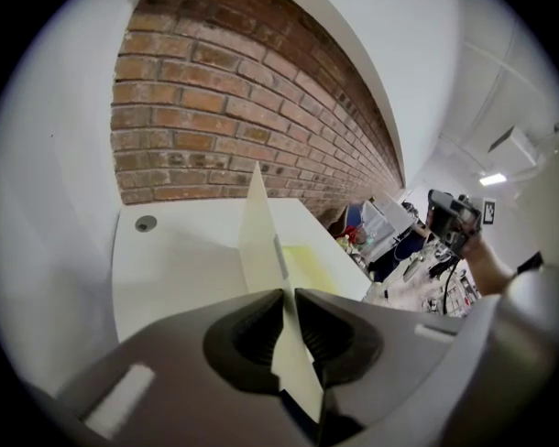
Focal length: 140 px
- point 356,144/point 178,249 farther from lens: Point 356,144
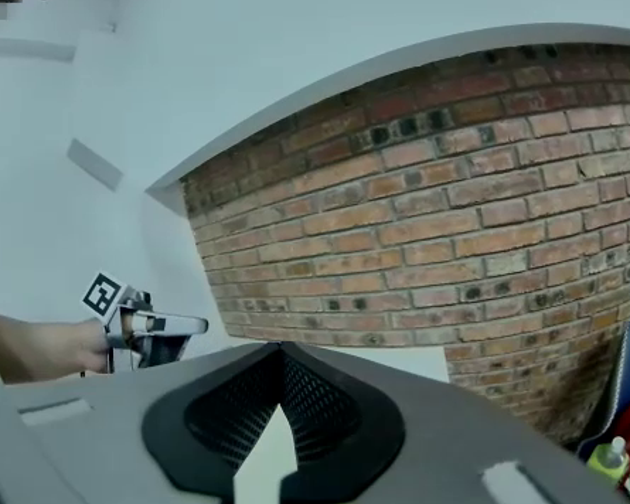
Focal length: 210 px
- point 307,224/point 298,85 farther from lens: Point 307,224
